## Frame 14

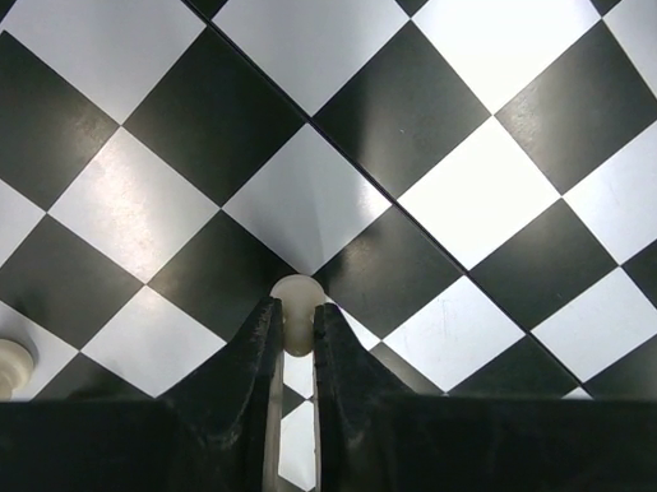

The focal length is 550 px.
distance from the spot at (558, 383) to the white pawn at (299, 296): 9.9cm
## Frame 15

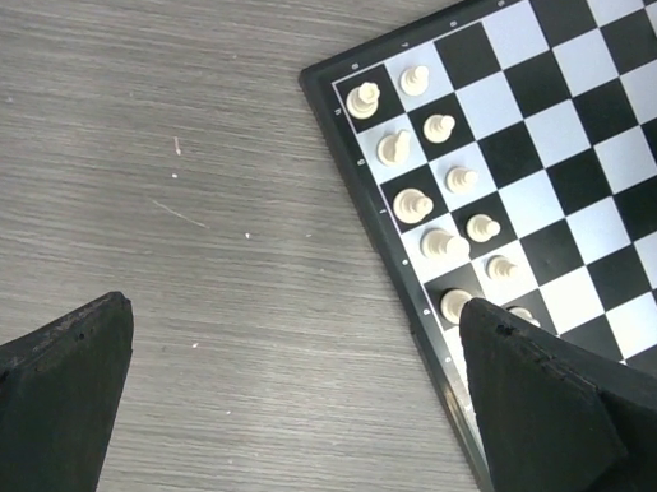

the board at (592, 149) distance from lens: 33.3cm
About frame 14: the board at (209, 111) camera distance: 13.0cm
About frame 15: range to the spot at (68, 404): 10.7cm
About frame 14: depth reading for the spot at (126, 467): 3.1cm
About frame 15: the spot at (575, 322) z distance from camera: 33.6cm
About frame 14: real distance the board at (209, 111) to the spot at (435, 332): 9.2cm
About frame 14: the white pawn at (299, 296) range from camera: 13.9cm
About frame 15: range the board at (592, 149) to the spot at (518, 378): 26.7cm
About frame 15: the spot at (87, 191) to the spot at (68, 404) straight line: 23.9cm
